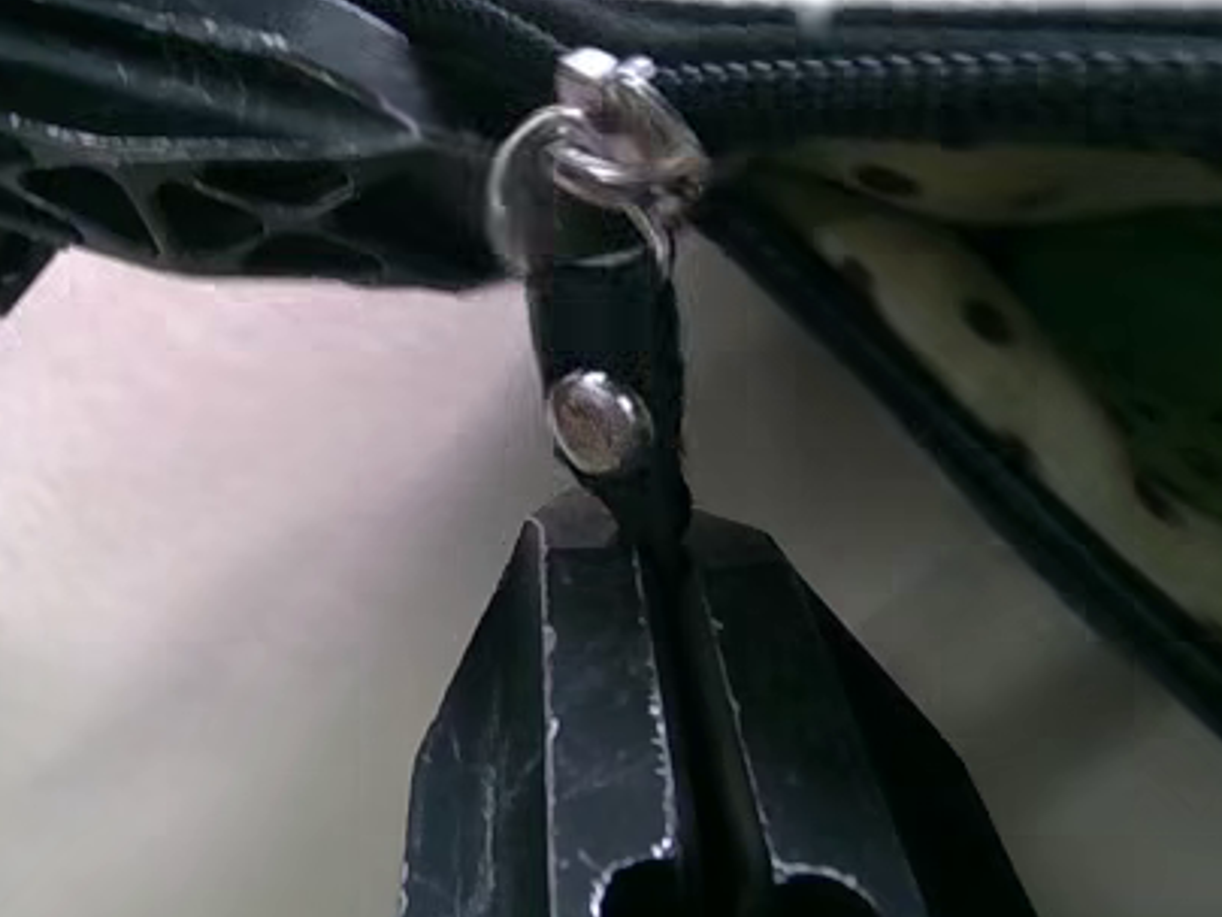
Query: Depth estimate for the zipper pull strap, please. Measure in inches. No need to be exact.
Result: Around 3 inches.
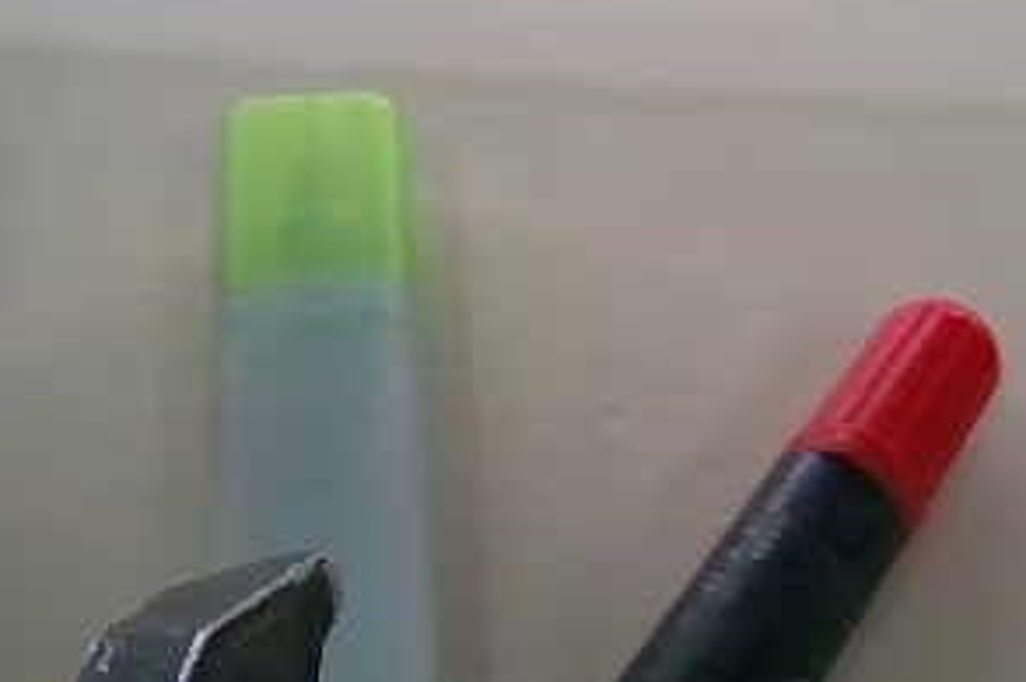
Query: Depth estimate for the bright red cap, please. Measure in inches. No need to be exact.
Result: Around 6 inches.
